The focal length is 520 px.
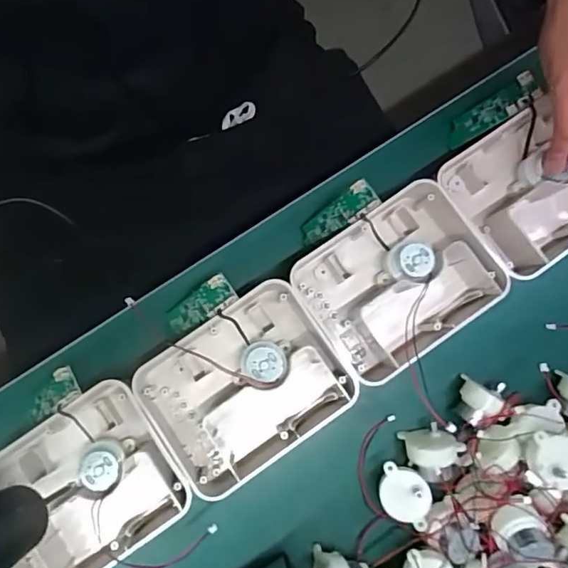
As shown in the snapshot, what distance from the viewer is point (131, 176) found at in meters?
0.48

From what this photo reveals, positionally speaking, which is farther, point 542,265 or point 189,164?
point 189,164

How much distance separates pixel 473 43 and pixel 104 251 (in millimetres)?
854

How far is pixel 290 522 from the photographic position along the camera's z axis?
14.86 inches

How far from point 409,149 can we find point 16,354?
1.266 ft

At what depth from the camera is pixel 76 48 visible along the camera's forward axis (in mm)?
308

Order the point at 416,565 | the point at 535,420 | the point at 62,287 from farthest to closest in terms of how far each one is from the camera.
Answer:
the point at 62,287 > the point at 535,420 > the point at 416,565

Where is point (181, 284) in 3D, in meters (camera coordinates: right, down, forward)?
(-0.082, 0.000, 0.392)

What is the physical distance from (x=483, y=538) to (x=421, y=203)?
0.744ft

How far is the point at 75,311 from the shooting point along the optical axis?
47.5 centimetres

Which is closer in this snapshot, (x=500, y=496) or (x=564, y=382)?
(x=500, y=496)

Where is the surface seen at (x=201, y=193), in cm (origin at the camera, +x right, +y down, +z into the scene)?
(-8.2, -8.7, 48.3)

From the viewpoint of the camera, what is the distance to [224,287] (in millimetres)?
349

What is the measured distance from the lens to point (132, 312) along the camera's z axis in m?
0.38

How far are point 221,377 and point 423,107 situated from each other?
0.88 meters

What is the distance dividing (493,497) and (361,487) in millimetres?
84

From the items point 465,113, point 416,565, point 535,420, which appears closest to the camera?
point 416,565

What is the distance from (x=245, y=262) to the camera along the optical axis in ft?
1.30

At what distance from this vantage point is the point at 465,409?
0.38m

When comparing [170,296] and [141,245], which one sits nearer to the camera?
[170,296]

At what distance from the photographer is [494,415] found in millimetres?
372

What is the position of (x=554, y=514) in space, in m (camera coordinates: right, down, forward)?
(0.168, 0.145, 0.358)

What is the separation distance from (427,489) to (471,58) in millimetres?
874
